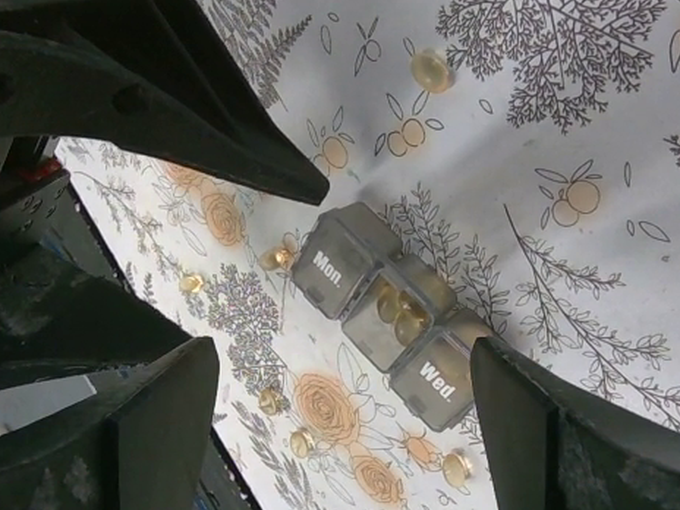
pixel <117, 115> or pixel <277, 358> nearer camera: Pixel <117, 115>.
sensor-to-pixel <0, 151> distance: 6.1 in.
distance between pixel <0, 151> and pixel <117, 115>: 1.7 in.
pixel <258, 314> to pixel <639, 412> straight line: 6.9 in.
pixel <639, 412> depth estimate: 7.1 in.
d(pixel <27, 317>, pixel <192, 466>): 4.3 in.
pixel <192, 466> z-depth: 5.0 in.
